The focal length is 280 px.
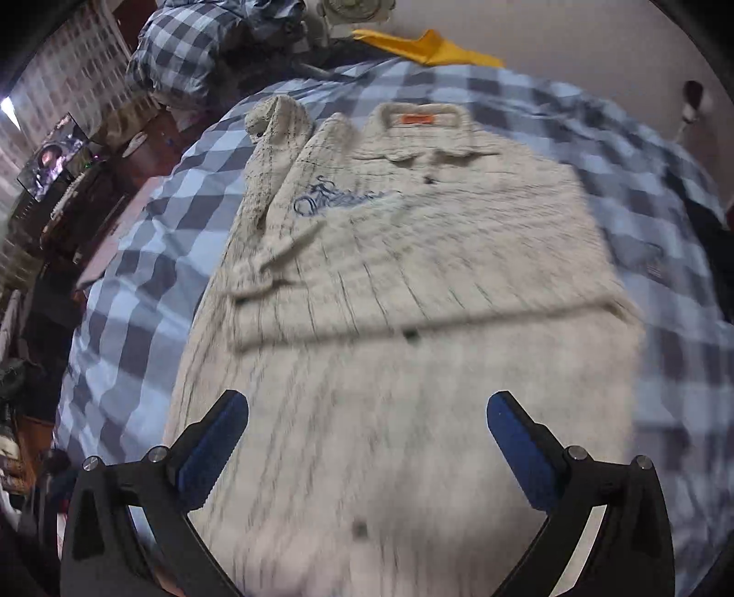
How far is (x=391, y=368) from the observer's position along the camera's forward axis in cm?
20.8

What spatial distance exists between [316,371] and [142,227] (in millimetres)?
408

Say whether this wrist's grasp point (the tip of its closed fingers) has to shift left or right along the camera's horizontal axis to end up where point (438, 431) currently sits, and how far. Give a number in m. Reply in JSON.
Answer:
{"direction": "right", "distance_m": 0.050}

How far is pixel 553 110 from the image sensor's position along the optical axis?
35.1 cm

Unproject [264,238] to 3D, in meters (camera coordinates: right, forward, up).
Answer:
(-0.103, 0.266, 0.075)

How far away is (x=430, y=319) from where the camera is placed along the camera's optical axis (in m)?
0.211

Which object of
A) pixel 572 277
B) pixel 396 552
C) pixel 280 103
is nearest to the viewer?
pixel 396 552

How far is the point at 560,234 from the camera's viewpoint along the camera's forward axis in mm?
228

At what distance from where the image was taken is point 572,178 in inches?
10.15

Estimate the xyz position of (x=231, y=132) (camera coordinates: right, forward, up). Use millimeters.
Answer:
(-260, 418, 346)

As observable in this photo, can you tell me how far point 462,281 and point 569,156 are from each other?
0.327 m

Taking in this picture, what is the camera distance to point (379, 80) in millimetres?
423

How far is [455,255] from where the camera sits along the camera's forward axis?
234mm

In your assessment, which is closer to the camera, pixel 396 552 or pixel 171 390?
pixel 396 552

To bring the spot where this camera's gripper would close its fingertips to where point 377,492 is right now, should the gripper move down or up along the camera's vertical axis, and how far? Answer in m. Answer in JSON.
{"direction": "down", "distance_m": 0.093}

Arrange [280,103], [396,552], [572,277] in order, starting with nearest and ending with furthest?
[396,552] → [572,277] → [280,103]

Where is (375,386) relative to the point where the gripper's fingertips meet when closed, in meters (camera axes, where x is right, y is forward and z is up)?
(0.005, 0.075, -0.018)

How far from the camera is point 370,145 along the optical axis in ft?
1.001

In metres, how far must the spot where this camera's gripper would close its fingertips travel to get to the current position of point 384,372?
0.079

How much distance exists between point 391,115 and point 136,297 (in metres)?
0.432

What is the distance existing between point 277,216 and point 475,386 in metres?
0.244

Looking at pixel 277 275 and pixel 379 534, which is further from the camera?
pixel 277 275

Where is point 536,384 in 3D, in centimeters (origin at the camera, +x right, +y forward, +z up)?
(13.1, 18.4, -5.5)

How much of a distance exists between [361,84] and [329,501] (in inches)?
25.13

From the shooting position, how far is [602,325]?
0.616 ft

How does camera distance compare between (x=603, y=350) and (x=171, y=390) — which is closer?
(x=603, y=350)

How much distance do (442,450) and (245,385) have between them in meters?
0.164
